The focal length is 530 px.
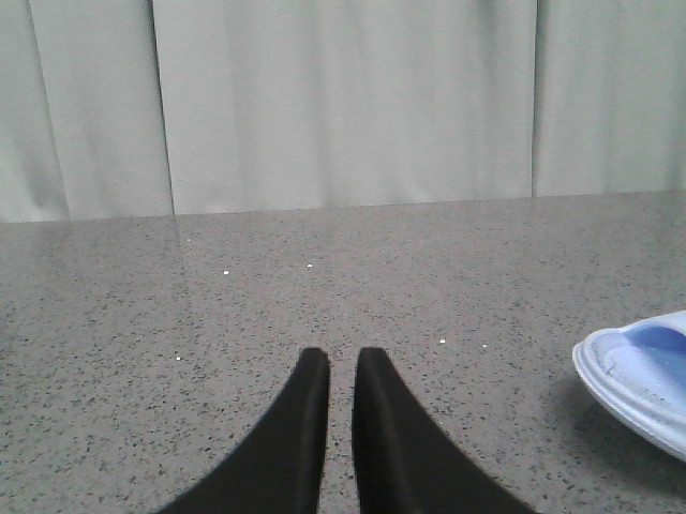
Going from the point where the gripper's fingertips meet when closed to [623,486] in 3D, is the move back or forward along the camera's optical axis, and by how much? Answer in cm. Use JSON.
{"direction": "forward", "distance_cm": 10.5}

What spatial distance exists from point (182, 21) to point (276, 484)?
22.37 inches

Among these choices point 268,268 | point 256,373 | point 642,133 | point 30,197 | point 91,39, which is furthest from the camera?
point 642,133

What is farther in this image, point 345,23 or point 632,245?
point 345,23

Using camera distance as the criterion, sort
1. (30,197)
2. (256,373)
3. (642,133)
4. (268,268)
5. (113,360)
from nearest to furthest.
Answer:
(256,373), (113,360), (268,268), (30,197), (642,133)

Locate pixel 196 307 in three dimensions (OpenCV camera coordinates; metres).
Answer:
(-0.109, 0.054, 0.393)

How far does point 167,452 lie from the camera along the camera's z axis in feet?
0.820

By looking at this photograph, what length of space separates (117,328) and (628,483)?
12.40 inches

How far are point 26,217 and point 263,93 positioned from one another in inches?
12.27

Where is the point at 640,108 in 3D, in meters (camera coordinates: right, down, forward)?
(0.360, -0.154, 0.648)

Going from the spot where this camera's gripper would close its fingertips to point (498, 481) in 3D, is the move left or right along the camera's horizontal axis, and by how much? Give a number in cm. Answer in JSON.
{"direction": "right", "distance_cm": 6.6}

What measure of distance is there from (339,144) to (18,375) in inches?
16.26

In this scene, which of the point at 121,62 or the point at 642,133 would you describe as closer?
the point at 121,62

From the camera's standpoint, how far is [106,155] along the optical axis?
1.948 feet

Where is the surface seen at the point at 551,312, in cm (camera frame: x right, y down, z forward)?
(14.4, 5.3, 36.9)

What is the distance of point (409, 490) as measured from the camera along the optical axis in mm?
66

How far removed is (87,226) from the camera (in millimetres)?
593

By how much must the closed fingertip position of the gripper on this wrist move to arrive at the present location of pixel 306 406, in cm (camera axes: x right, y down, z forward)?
(-0.6, -0.5, -3.0)

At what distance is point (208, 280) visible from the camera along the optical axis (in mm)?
442

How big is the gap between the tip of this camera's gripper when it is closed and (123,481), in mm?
169

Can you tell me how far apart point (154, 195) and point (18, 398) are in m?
0.350

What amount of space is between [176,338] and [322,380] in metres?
0.281

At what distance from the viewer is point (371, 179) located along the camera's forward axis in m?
0.642

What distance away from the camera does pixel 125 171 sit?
60.2 centimetres

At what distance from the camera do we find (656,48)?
0.626m

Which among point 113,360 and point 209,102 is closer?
point 113,360

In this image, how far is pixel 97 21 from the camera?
0.546m
